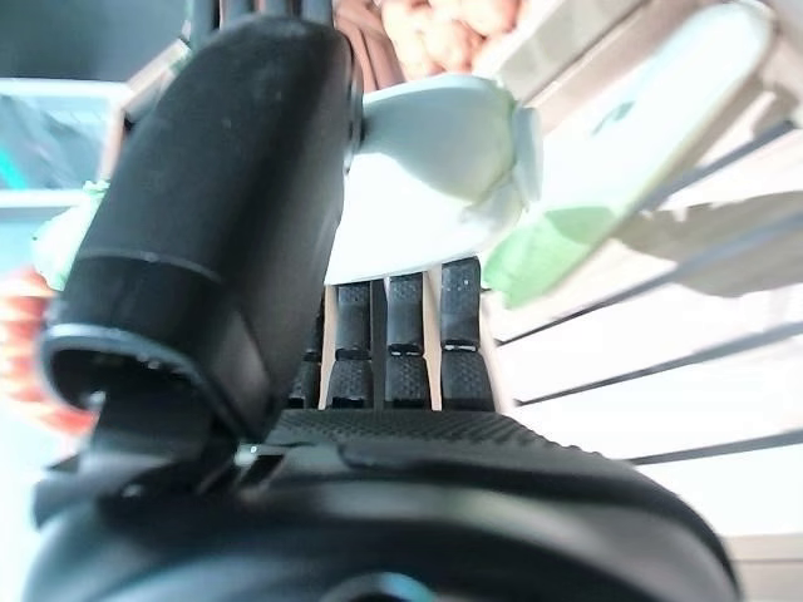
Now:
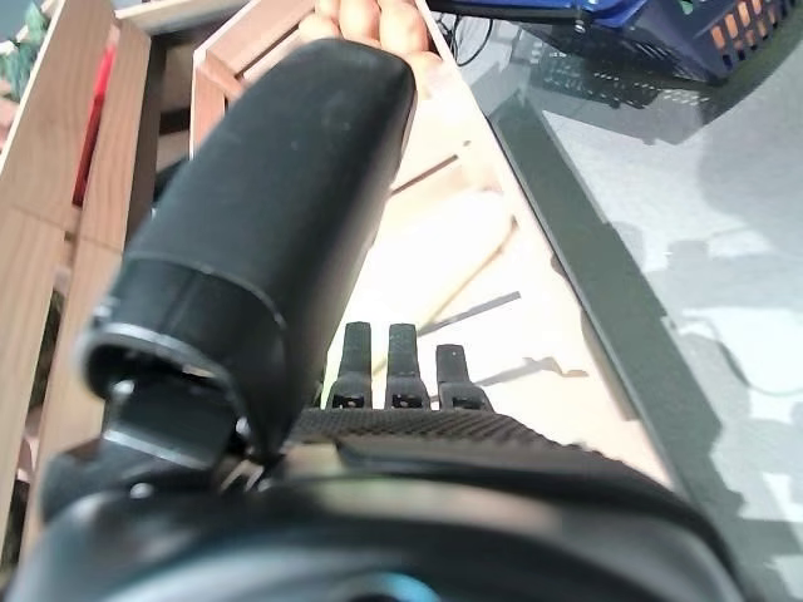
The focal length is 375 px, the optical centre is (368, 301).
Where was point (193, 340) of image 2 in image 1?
on the gripper
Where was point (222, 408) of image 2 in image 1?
on the gripper
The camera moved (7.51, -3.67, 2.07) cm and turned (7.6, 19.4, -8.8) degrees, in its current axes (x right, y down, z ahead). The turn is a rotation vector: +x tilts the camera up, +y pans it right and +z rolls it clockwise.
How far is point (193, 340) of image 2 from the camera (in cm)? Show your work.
Same point in image 1: it moves with the camera, so can't triangulate
Depth by eye ≈ 5.0 cm
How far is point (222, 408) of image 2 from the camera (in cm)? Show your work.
Same point in image 1: it moves with the camera, so can't triangulate
Depth by eye ≈ 5.4 cm
